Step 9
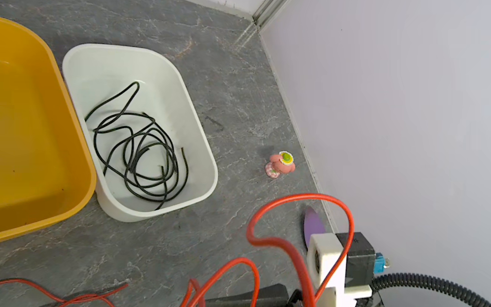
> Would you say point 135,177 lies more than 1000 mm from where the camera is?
no
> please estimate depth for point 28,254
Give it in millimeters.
around 414 mm
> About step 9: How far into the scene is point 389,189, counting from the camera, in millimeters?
around 664 mm
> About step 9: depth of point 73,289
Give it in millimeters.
around 421 mm
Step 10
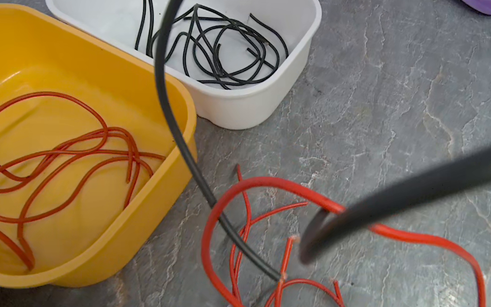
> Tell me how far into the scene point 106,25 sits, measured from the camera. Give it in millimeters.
around 395 mm
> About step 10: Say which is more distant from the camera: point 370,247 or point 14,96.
point 14,96
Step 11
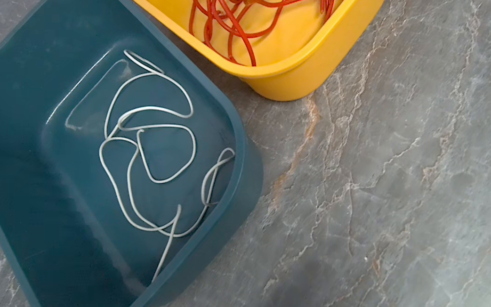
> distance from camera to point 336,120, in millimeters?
around 236 mm
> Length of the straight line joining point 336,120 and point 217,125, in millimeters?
around 99 mm
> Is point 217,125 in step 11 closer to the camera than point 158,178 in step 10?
no
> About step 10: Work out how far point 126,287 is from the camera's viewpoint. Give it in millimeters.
around 259 mm
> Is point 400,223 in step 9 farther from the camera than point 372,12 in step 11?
yes
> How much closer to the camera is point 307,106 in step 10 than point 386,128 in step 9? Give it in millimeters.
328 mm
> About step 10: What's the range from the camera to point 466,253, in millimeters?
around 233 mm
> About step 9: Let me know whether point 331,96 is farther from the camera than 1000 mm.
no
